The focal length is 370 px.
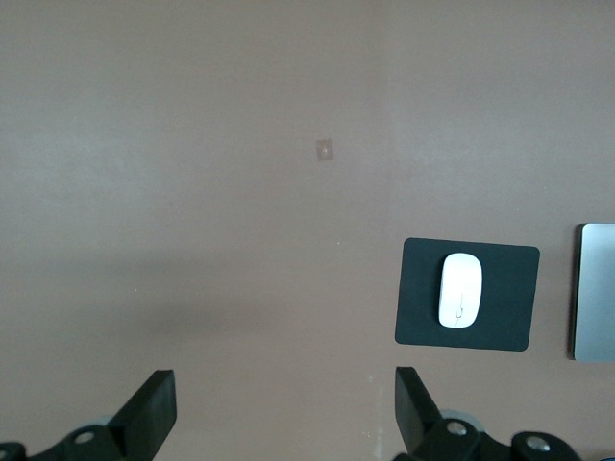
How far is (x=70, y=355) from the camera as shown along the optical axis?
56.0 centimetres

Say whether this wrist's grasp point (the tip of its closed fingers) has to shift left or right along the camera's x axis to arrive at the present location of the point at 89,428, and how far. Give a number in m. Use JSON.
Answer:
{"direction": "left", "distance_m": 0.053}

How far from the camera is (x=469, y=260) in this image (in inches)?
21.37

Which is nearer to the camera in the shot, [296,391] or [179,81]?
[179,81]

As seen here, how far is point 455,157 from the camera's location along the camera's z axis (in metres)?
0.54

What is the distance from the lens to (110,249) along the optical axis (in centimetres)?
54.6

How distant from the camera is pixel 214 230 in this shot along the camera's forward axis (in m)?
0.55

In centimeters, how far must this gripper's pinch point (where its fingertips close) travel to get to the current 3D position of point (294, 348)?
41.5

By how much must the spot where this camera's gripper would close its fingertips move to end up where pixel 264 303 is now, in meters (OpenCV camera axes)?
(-0.058, 0.041, 0.393)

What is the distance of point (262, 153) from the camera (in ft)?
1.76

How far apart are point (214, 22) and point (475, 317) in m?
0.57

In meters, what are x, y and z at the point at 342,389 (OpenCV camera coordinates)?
(0.049, 0.239, 0.572)

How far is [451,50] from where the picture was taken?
0.53m

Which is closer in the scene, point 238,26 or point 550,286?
point 238,26

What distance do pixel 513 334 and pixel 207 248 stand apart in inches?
19.07

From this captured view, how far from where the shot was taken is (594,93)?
537 millimetres

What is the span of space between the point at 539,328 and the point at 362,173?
0.36 metres

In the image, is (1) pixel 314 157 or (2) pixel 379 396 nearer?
(1) pixel 314 157

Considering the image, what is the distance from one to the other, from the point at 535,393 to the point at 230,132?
615mm

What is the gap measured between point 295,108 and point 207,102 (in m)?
0.13

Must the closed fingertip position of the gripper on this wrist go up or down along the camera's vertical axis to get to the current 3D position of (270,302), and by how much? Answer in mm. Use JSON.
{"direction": "down", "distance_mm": 38}

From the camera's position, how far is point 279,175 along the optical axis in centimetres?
54.0

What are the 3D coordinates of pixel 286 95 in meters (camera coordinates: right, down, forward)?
(-0.034, -0.198, 0.529)

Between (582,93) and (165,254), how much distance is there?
65.3 centimetres

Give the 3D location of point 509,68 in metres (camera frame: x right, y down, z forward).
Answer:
(0.287, -0.239, 0.531)
